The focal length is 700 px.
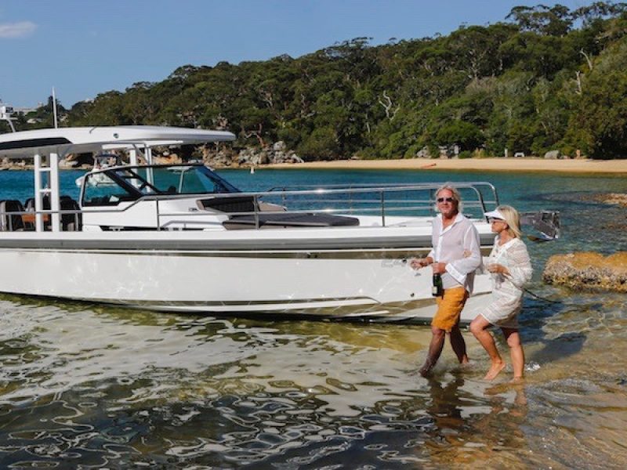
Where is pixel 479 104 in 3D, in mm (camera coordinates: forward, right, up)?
(78125, 18407, 14491)

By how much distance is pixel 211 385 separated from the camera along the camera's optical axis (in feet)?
23.7

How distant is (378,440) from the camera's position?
5.78 m

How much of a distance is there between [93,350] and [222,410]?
112 inches

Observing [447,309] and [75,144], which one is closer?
[447,309]

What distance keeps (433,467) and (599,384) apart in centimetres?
268

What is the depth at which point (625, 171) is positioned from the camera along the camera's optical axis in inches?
1929

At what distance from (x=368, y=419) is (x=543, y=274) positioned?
785cm

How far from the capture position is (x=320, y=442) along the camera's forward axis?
5781mm

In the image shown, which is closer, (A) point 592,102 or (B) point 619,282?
(B) point 619,282

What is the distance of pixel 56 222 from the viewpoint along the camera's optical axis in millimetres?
10547

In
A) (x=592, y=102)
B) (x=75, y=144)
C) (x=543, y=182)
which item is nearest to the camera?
(x=75, y=144)

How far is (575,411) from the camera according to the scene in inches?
247

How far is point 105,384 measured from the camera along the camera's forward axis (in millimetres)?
7316

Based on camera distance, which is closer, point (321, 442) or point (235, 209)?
point (321, 442)

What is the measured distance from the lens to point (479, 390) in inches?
267

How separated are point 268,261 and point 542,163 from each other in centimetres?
5303

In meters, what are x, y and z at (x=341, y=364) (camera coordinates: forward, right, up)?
(7.84, 0.31, -1.45)

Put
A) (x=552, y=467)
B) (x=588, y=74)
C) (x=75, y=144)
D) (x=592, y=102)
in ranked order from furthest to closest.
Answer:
(x=588, y=74)
(x=592, y=102)
(x=75, y=144)
(x=552, y=467)

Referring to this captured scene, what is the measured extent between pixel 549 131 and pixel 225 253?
63199mm

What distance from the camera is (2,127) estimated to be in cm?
3406

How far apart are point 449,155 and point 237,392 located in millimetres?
70611

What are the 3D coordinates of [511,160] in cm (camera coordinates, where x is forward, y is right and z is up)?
(6219, 1749, 655)
